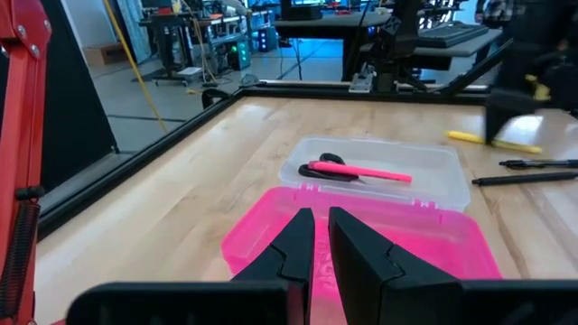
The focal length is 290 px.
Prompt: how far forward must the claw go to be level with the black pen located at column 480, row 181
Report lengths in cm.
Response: That'd be 25.4 centimeters.

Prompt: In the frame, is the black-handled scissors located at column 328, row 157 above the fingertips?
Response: Yes.

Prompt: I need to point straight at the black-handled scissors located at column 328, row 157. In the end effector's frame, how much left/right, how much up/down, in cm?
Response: Move the gripper 4.2 centimeters to the right and 7.9 centimeters down.

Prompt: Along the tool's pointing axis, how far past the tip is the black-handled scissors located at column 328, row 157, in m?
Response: That'd be 0.307 meters.

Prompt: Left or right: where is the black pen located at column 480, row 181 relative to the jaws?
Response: The black pen located at column 480, row 181? right.

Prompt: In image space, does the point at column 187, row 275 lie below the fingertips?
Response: Yes.

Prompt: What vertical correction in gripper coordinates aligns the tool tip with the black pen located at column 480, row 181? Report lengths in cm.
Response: The gripper's vertical error to the black pen located at column 480, row 181, expressed in its own frame, is 9.4 centimeters down.

